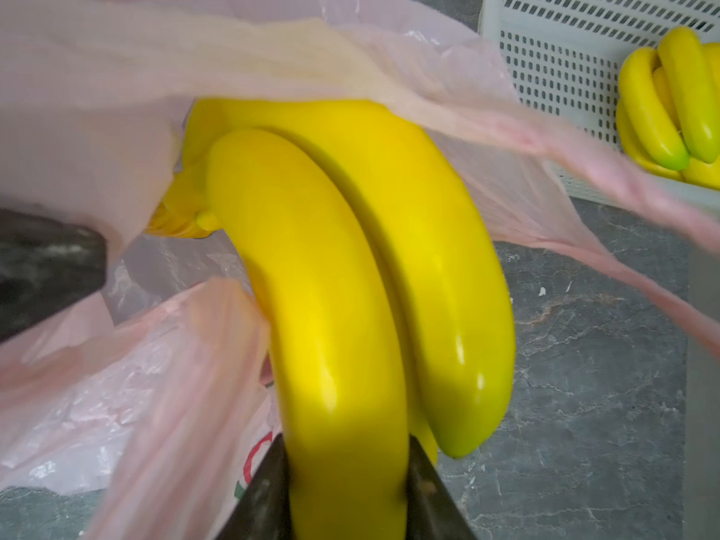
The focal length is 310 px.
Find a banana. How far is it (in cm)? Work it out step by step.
Location: (682, 55)
Edges: (674, 28), (714, 161)
Span in pixels = √((714 - 674)² + (161 - 28)²) = 139 px
Actual span ≈ 12.7 cm
Distance = focal length · actual span / span in pixels = 310 · 12.7 / 139 = 28.3 cm
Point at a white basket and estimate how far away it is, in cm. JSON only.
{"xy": [566, 42], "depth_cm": 35.8}
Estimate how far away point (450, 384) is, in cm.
7.4
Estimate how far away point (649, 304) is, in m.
0.35
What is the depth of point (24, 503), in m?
0.25
